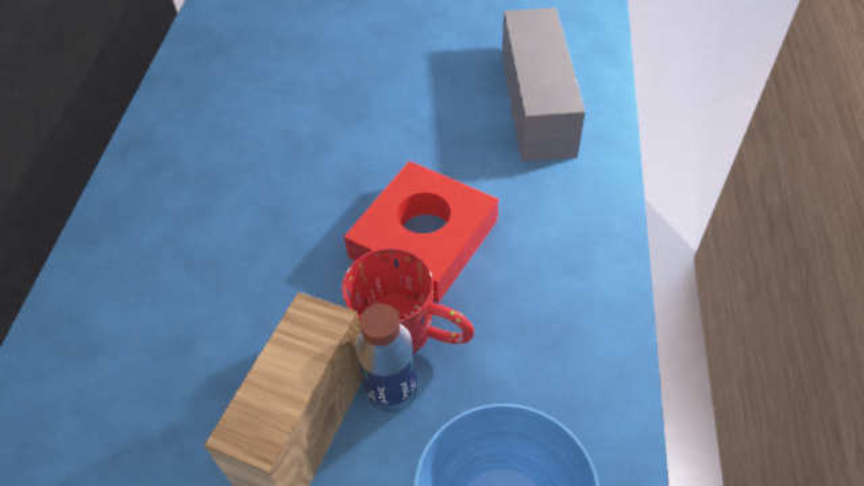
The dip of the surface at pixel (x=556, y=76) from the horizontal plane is 0 deg.
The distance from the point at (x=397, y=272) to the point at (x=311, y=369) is 152 mm.
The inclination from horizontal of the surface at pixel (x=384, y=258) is 87 deg.
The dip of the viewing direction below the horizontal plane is 52 deg.
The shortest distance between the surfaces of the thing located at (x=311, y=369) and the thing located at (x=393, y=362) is 5 mm.
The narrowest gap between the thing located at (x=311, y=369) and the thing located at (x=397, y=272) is 7 mm.
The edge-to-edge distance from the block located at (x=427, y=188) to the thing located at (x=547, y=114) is 86 mm.
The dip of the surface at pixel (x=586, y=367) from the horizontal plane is 0 deg.
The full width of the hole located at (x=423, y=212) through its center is 53 mm.
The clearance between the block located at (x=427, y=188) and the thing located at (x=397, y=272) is 7 mm.
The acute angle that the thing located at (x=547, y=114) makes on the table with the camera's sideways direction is 86 deg.
